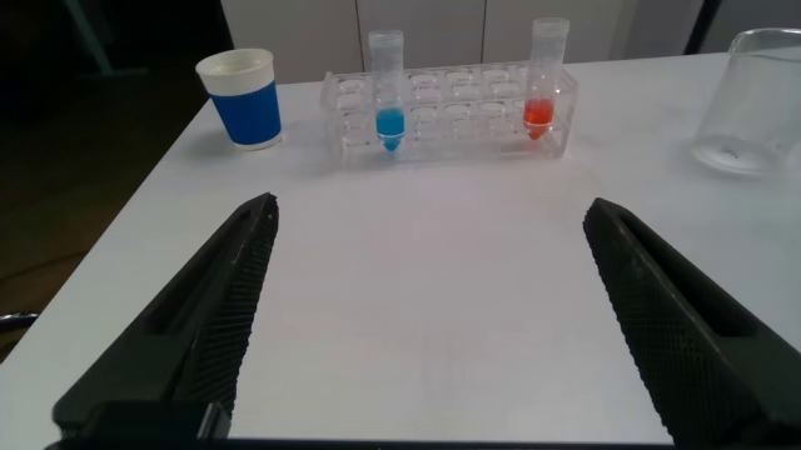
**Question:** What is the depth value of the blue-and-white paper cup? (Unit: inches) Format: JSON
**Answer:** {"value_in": 15.5}

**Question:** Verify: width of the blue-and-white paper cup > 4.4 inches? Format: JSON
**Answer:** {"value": false}

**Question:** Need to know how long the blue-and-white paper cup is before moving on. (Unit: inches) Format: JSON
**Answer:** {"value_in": 4.2}

